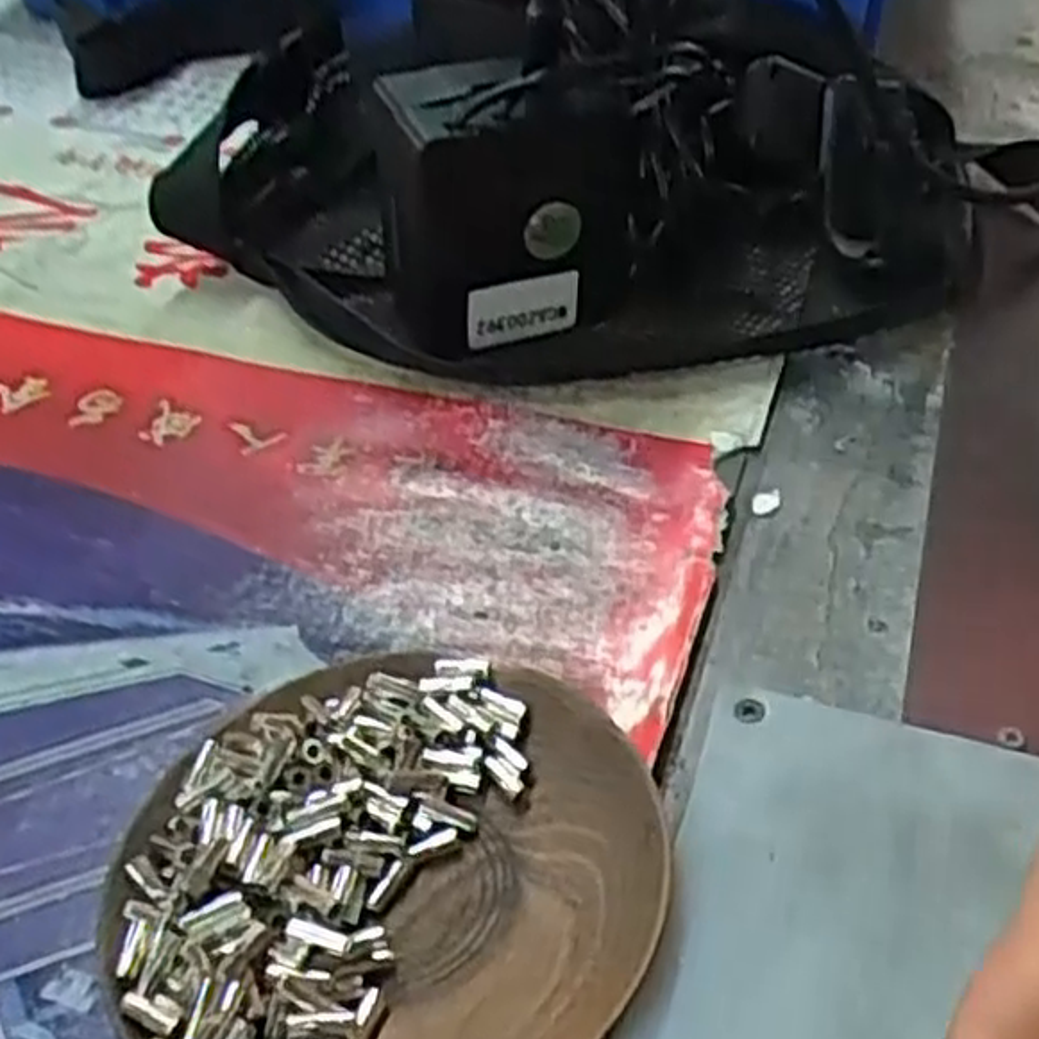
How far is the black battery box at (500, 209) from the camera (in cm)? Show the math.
Opposite edges: (500, 60), (500, 347)
Real size ≈ 9.6 cm
Size in pixels = 347 − 60 = 287 px
Focal length ≈ 1200 px
Depth = focal length × real size ÷ size in pixels = 1200 × 9.6 ÷ 287 = 40.1 cm
